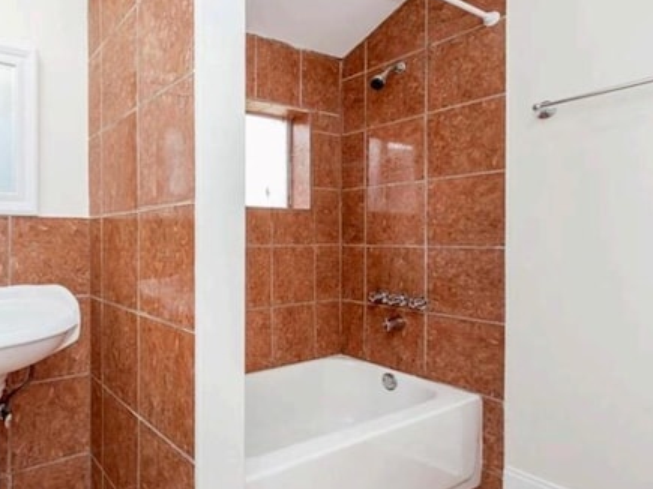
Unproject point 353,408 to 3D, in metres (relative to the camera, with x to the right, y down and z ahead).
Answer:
(0.13, 0.84, 2.48)

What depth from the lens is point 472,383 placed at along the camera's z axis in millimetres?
2100

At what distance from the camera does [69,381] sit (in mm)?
1791

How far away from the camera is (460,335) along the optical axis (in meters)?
2.12

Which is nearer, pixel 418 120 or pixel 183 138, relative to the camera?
pixel 183 138

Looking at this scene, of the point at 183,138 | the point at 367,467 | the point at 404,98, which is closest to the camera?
the point at 183,138

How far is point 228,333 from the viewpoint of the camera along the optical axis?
117 cm

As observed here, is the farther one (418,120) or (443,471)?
(418,120)

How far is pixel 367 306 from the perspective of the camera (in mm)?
2539

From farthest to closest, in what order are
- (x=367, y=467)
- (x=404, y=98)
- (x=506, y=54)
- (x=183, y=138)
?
1. (x=404, y=98)
2. (x=506, y=54)
3. (x=367, y=467)
4. (x=183, y=138)

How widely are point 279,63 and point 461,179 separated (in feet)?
3.50

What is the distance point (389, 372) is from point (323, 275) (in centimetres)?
60

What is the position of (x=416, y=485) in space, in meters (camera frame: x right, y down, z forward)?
(0.32, 0.88, 1.81)

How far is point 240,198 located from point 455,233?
122cm

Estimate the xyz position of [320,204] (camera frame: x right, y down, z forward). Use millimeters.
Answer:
(-42, -220, 2569)

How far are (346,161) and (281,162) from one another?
37 centimetres

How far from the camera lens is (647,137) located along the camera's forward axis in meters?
1.64

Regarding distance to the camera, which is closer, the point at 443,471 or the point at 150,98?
the point at 150,98

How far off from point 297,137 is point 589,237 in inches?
56.8

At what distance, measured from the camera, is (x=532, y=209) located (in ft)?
6.25

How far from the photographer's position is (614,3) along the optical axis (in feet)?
5.54

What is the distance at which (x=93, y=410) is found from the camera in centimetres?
182

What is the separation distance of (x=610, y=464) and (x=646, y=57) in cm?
136
